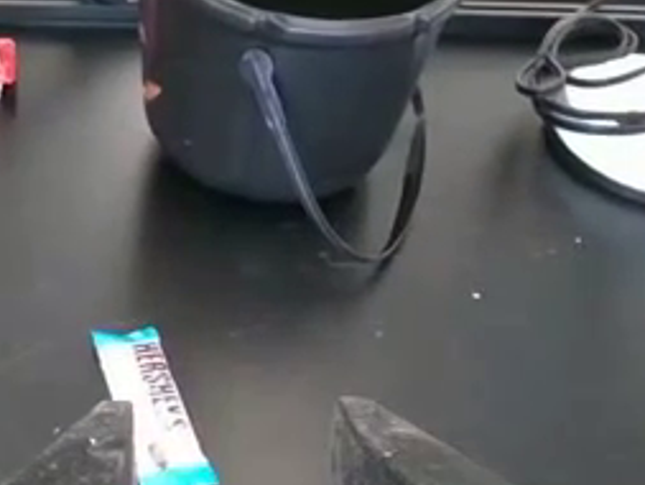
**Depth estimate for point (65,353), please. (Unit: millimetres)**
It's about 389 mm away.

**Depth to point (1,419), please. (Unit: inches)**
Estimated at 14.0 in.

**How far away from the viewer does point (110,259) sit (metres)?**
Close to 0.440 m.

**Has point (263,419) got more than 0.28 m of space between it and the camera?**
Yes

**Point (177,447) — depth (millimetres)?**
I'd estimate 361 mm.

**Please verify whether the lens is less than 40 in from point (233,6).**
Yes

